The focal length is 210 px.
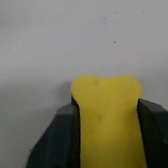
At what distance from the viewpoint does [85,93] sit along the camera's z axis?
0.10 meters

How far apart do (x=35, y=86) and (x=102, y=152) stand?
0.05m

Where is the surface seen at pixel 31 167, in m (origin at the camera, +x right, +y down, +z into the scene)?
(-0.015, 0.025, 0.061)

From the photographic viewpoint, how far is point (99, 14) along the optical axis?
0.15 meters

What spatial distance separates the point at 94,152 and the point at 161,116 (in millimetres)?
31

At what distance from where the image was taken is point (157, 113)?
76 millimetres

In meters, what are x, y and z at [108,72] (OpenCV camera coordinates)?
(0.014, -0.007, 0.122)

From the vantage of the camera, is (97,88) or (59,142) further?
(97,88)

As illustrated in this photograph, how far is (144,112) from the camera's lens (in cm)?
8.6

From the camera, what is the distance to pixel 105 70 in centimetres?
12.3

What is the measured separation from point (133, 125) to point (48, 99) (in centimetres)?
4.8

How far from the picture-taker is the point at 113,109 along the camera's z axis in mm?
96

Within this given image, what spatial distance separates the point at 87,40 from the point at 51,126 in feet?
0.25

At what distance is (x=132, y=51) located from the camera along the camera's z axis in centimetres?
12.9

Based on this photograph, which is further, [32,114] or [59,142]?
[32,114]

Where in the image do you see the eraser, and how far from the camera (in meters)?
(109,138), 0.088 meters

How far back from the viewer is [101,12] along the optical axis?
0.482 feet
